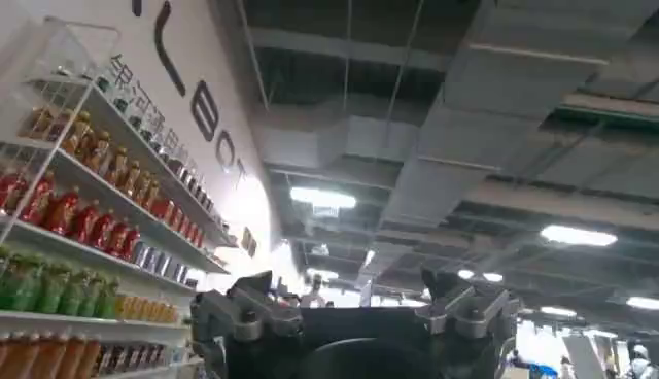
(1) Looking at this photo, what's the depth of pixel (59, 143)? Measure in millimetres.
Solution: Roughly 1300 mm
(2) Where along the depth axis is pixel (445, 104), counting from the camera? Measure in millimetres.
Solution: Roughly 3409 mm
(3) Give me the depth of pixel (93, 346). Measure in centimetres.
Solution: Roughly 176.7 cm
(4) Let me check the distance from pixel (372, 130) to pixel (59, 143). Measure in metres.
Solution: Roughly 3.929 m
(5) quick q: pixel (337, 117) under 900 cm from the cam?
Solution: Yes
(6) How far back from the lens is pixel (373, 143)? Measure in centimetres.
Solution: Roughly 511.2 cm
